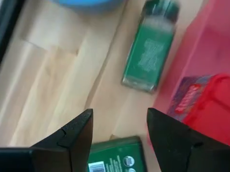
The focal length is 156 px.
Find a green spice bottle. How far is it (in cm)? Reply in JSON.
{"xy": [149, 52], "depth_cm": 17.2}
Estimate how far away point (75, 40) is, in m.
0.218
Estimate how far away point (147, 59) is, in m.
0.173
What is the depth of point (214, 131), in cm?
13.2
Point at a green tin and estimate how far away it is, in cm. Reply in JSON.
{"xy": [115, 154], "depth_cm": 19.1}
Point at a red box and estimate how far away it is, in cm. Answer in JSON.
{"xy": [218, 103], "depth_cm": 13.2}
